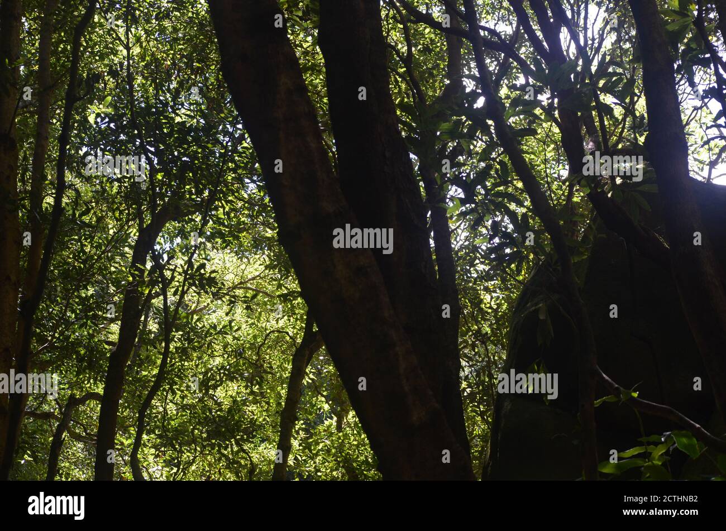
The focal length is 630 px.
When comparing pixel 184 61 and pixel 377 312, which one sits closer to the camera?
pixel 377 312

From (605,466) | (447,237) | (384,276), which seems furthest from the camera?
(447,237)

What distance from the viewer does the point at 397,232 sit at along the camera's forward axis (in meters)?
2.42

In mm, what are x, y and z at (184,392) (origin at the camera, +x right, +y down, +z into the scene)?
(-2369, 1685, 8367)

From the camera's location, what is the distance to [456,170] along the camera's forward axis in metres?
3.14

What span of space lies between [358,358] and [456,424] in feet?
2.31

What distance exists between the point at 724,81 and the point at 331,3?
1.70 meters

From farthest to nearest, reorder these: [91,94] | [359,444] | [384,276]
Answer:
[359,444]
[91,94]
[384,276]

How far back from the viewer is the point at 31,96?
6980mm

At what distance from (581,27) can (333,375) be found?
6.38 m

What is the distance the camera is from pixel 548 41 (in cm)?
284

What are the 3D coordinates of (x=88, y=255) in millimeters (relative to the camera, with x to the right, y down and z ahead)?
(-2888, -106, 6652)

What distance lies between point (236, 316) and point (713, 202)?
388 inches

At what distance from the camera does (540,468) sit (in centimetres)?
460

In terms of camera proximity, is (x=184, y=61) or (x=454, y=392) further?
(x=184, y=61)

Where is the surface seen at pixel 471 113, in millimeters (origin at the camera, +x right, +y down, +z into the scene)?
(442, -620, 2572)

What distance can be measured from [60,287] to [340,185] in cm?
582

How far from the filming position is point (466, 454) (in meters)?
2.15

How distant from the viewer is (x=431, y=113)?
2914 mm

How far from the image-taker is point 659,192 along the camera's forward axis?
2309 mm

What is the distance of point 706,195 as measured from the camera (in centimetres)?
509

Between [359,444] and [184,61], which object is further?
[359,444]

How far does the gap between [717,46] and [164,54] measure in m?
6.30
